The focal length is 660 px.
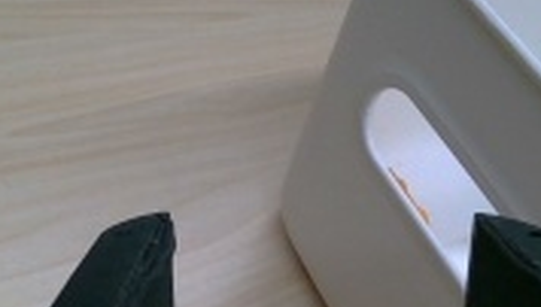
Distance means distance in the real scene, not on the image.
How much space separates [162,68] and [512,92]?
0.217 meters

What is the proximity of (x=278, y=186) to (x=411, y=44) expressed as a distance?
0.443 ft

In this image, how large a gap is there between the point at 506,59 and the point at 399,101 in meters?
0.141

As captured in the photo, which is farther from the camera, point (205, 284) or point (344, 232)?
point (205, 284)

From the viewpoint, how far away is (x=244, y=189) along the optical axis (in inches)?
11.78

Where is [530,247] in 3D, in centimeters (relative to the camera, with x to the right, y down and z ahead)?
(3.1, 1.1, 7.9)

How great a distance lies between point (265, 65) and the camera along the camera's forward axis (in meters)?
0.361

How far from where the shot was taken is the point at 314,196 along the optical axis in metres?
0.244

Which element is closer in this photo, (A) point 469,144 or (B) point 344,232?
(A) point 469,144

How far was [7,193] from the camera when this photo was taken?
0.874 ft

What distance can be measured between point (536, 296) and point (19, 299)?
0.209 metres

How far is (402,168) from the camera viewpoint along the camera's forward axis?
1.061 ft

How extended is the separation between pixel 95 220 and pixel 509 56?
17.8cm

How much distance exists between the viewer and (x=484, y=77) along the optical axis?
0.523ft

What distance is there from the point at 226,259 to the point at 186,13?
6.29 inches

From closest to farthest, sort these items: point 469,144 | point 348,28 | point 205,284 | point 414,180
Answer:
point 469,144 < point 348,28 < point 205,284 < point 414,180

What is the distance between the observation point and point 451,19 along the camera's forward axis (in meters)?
0.167

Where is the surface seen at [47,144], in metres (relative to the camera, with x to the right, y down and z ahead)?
(-0.097, -0.003, 0.289)

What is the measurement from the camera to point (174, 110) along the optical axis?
0.321 m

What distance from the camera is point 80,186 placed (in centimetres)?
27.8

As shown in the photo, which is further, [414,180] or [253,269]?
[414,180]

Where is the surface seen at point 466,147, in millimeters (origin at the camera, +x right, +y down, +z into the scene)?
(50, -1, 169)

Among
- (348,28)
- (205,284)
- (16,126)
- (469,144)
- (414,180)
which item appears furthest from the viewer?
(414,180)
